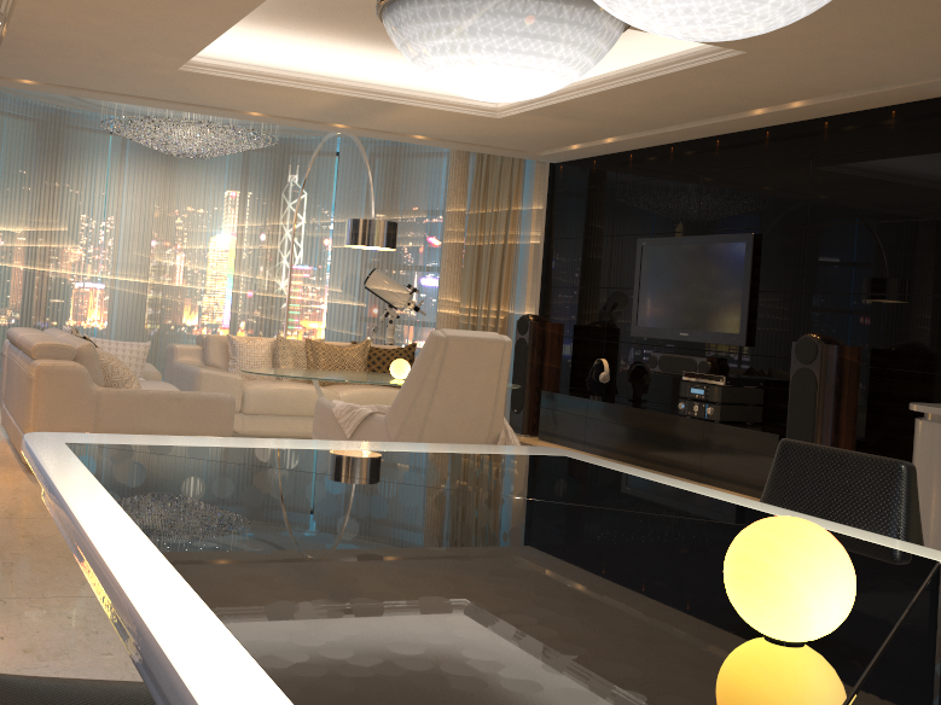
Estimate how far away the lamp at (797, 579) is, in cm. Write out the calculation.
Edge pixels: (723, 578), (856, 578)
Physical size ≈ 13.7 cm
Size in pixels = 856 - 723 = 133 px
Focal length ≈ 1070 px
Depth = focal length * physical size / size in pixels = 1070 * 13.7 / 133 = 110.2 cm
